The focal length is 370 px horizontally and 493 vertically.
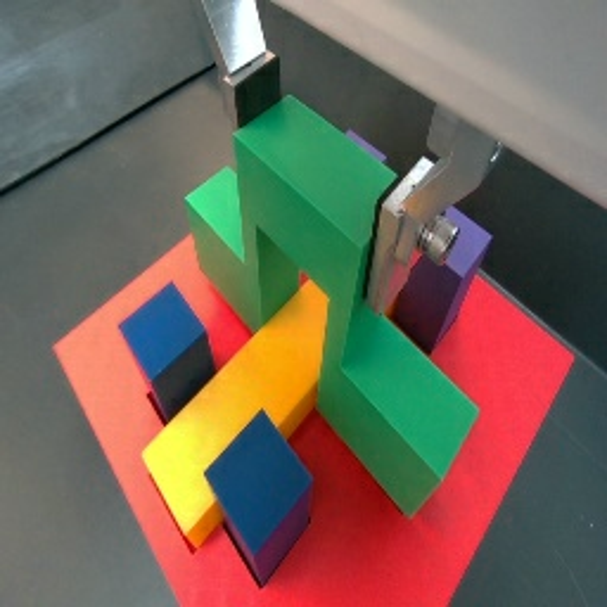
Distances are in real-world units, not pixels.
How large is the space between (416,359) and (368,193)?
6.6 centimetres

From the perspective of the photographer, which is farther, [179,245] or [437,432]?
[179,245]

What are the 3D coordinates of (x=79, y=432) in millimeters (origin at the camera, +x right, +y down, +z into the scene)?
(-154, 69, 260)

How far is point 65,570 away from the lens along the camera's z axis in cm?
22.3

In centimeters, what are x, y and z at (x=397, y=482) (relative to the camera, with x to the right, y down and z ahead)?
(4.6, 6.2, 16.9)

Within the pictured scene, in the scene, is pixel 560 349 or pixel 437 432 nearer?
pixel 437 432

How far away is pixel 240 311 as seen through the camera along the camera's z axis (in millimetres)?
224

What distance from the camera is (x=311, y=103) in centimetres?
41.1

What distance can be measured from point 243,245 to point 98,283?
192mm

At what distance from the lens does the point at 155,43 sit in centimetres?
43.3

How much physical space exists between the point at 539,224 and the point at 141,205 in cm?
34.8

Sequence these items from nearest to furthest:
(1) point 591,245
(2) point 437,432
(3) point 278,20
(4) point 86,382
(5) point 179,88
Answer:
(2) point 437,432 → (4) point 86,382 → (1) point 591,245 → (3) point 278,20 → (5) point 179,88

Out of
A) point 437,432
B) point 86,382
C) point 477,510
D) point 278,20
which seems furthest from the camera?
point 278,20

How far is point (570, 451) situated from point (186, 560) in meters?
0.255

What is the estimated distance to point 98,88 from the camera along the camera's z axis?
0.405m

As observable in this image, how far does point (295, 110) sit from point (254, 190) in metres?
0.030

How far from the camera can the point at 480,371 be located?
22.1cm

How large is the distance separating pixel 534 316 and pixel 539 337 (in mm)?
83

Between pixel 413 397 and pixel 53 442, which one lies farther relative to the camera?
pixel 53 442

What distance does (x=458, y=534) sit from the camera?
7.18 inches

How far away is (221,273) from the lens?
21.8 centimetres

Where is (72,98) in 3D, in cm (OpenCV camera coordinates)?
(-24.1, -16.5, 39.3)

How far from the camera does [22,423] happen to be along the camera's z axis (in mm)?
264
